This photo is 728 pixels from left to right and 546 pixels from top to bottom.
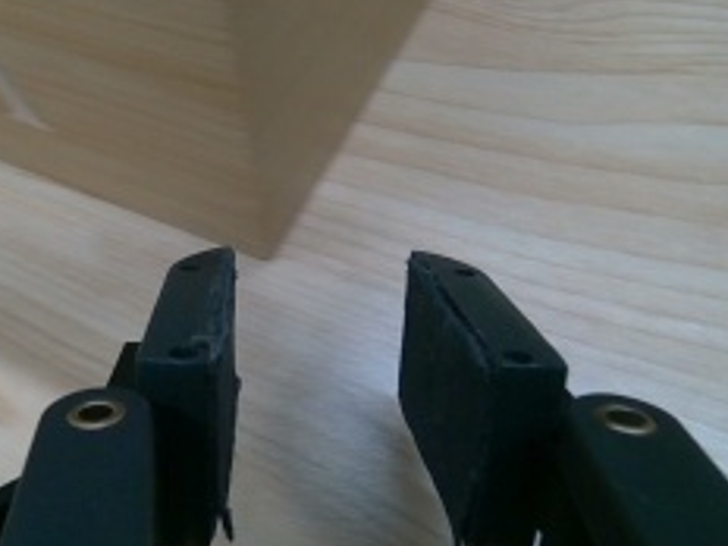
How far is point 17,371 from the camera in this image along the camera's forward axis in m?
0.120

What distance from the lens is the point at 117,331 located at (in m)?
0.126

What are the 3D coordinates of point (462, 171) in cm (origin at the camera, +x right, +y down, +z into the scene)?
(2.0, -2.2, 15.0)

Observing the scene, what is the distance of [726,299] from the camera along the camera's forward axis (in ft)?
0.439

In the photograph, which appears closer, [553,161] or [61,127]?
[61,127]

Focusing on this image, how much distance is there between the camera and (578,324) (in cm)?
13.0

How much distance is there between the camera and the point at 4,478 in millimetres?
109

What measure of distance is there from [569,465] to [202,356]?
0.125 ft

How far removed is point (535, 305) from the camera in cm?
13.2

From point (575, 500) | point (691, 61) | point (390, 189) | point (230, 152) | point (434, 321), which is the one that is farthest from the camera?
point (691, 61)

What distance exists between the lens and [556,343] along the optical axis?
12.8 cm

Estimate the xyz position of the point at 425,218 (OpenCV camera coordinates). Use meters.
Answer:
(0.012, -0.011, 0.143)

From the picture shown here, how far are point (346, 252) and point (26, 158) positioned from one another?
2.92 inches

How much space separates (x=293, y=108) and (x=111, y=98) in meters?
0.032

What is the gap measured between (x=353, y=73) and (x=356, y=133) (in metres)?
0.015

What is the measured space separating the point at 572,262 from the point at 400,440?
5.0 cm

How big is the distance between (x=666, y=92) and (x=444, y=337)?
0.109m

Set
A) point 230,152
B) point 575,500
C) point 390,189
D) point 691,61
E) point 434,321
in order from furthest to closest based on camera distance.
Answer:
point 691,61
point 390,189
point 230,152
point 434,321
point 575,500

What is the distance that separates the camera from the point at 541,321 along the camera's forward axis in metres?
0.130

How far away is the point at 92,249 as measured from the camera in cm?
13.6

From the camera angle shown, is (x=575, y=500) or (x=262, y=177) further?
(x=262, y=177)

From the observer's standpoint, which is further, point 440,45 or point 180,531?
point 440,45

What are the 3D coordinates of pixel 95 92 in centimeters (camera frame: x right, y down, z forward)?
(-4.7, -3.2, 11.4)
